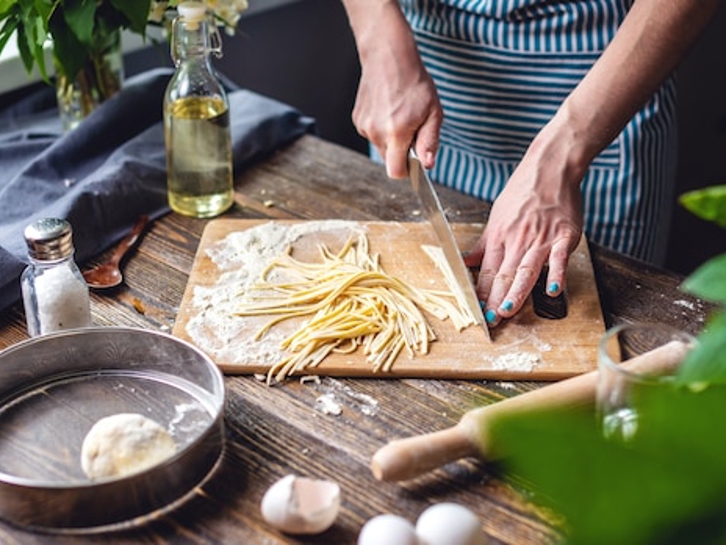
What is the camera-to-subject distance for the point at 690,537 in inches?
20.3

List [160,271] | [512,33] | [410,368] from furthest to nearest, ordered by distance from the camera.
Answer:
[512,33] → [160,271] → [410,368]

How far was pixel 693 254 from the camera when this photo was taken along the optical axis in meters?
3.49

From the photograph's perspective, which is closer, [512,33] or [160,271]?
[160,271]

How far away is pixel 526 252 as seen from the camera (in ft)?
4.81

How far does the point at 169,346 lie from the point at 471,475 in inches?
15.3

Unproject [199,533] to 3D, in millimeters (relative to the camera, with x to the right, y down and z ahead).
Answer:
(-165, 262, 1026)

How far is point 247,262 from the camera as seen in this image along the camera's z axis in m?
1.53

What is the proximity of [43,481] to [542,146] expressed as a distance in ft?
2.98

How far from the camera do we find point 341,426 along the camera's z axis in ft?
3.90

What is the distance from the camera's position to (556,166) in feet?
5.18

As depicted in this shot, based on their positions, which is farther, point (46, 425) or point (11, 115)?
point (11, 115)

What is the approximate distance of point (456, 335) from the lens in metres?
1.36

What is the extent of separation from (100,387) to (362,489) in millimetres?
363

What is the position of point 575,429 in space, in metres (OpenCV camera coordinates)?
(0.11, 0.08, 0.54)

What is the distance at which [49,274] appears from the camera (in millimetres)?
1302

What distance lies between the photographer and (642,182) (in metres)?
1.91

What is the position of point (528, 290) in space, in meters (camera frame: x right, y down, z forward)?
(0.23, 0.02, 1.40)

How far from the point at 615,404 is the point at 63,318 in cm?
71

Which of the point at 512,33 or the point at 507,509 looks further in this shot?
the point at 512,33

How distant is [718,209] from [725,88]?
9.92ft

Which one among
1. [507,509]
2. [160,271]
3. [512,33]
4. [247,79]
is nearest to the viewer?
[507,509]

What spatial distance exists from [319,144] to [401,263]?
488 millimetres
